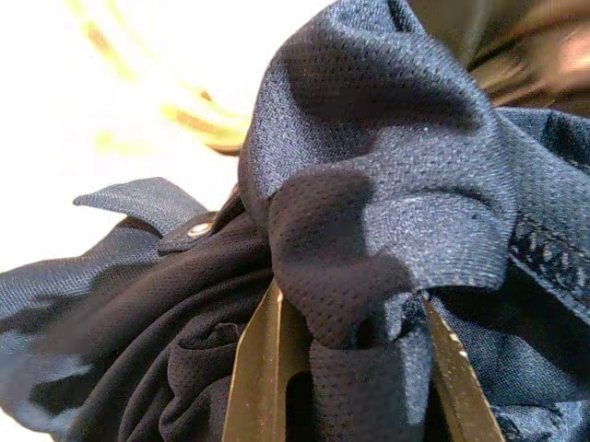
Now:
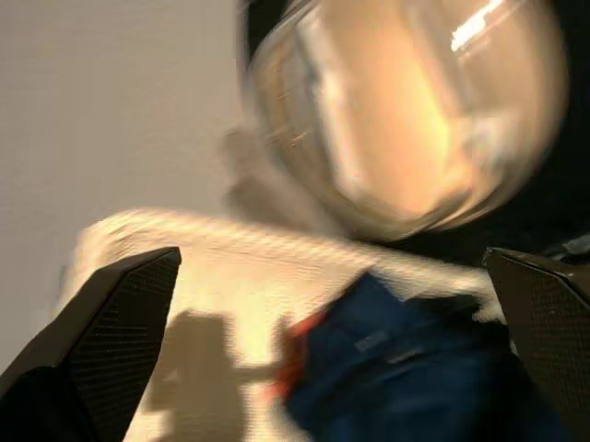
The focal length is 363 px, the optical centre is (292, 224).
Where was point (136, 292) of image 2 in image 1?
on the gripper
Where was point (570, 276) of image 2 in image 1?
on the gripper
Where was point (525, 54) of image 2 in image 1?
out of view
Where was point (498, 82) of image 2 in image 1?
out of view
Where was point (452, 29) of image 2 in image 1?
out of view
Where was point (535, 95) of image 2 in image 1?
out of view
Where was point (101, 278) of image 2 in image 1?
on the gripper
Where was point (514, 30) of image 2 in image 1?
out of view
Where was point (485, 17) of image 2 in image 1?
out of view
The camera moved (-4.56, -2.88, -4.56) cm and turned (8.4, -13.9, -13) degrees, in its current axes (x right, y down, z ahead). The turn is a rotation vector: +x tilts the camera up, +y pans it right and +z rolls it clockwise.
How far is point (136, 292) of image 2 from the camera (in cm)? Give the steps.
Same point in image 1: it moves with the camera, so can't triangulate
Estimated depth ≈ 8.5 cm
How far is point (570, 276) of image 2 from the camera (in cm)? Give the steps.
Same point in image 1: it moves with the camera, so can't triangulate
Estimated depth ≈ 7.6 cm
